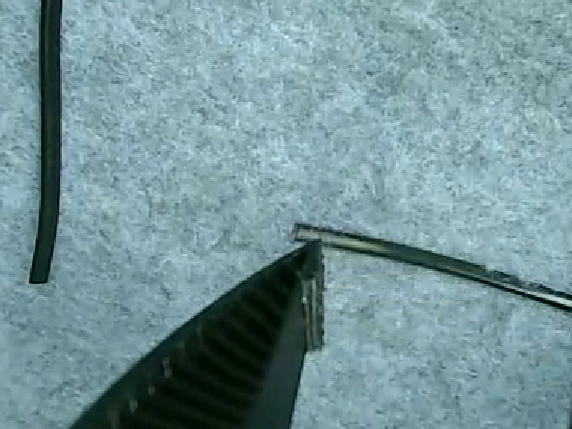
### Which is farther away in this picture, the point at (467, 396) or the point at (220, 0)? Answer in a sentence.
It's the point at (467, 396).

### Find the real distance, not the image one, between the point at (244, 223) and the point at (402, 202). Tell me briefly.
Somewhere around 2 inches.

### How far back from the lens is the point at (244, 223)? Answer in a sentence.
It's about 8 inches away.

### Does the point at (294, 113) sit beyond the 4 inches mark from the camera? True or false?
True.

### Estimate depth: the point at (217, 89). Tell me briefly.
Maybe 7 inches.

